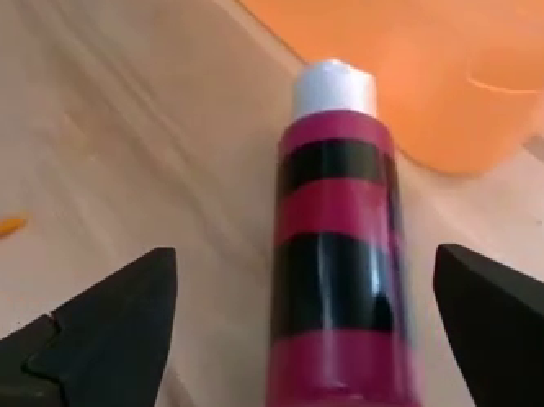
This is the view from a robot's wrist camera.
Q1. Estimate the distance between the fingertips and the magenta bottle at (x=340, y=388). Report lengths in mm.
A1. approximately 25 millimetres

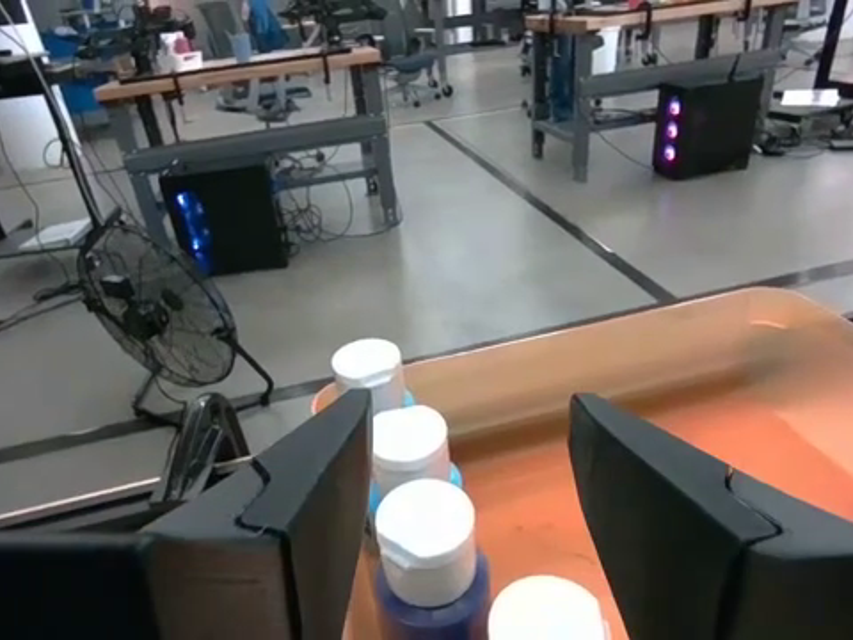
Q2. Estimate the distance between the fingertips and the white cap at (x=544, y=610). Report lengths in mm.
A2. approximately 52 millimetres

